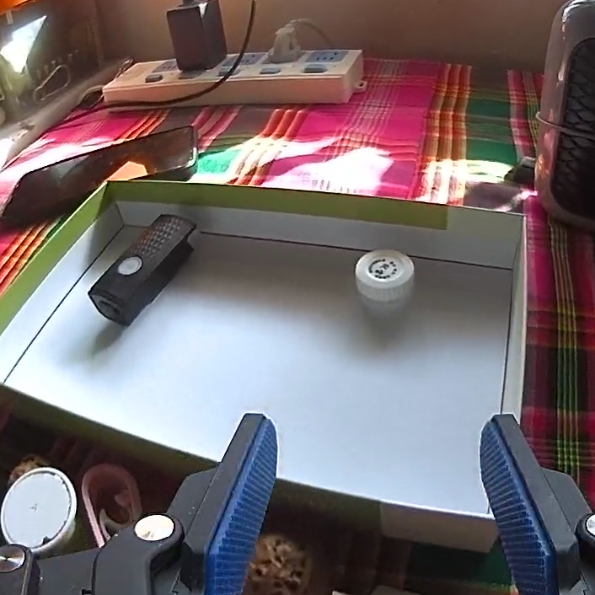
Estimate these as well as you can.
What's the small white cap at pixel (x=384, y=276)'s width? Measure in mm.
26 mm
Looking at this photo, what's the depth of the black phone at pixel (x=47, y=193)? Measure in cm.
32.3 cm
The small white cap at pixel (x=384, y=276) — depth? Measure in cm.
23.0 cm
